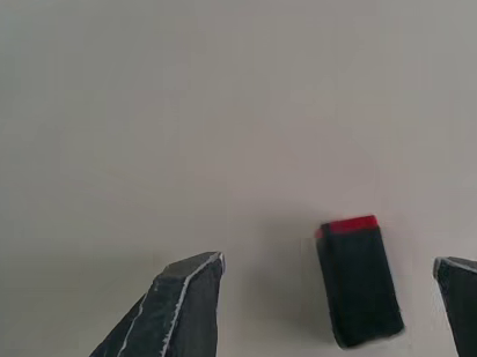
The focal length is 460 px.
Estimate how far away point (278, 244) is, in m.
0.121
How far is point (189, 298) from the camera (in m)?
0.075
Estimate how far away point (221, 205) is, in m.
0.121
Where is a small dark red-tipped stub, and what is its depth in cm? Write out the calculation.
Location: (361, 295)
Edges: (342, 219), (371, 339)
Apparent span = √((371 − 342)² + (339 − 219)²) = 123 px
Real span ≈ 3.1 cm
Distance = focal length × real span ÷ apparent span = 460 × 3.1 ÷ 123 = 11.6 cm
